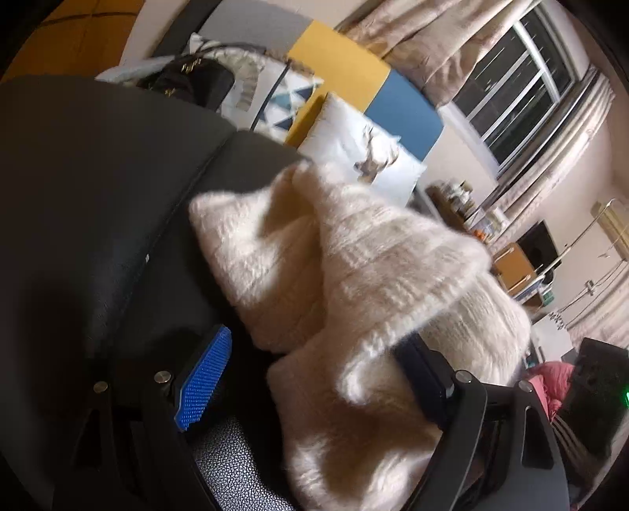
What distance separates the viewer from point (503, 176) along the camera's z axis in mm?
1272

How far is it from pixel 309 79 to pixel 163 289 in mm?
779

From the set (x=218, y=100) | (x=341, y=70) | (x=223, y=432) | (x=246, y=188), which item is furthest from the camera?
(x=341, y=70)

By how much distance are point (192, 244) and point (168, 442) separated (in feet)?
0.54

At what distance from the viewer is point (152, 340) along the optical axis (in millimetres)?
125

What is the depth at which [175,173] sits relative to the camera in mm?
216

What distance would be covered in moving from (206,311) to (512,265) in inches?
98.37

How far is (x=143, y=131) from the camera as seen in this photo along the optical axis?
0.22 metres

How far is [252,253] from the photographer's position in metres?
0.16

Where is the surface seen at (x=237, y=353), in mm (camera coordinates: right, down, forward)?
(-49, 62, 153)

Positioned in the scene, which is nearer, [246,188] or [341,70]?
[246,188]

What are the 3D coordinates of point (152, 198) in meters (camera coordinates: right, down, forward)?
(-0.144, -0.059, 0.183)

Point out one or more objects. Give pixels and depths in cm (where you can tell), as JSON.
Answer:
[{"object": "cream sweater", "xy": [354, 275], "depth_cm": 11.5}, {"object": "dark cushion", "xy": [98, 177]}]

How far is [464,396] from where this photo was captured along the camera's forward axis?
0.06m

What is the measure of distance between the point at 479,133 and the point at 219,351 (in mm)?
1755

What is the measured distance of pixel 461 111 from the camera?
102.9 cm

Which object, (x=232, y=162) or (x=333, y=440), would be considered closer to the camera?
(x=333, y=440)

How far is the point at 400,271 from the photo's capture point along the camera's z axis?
4.27 inches
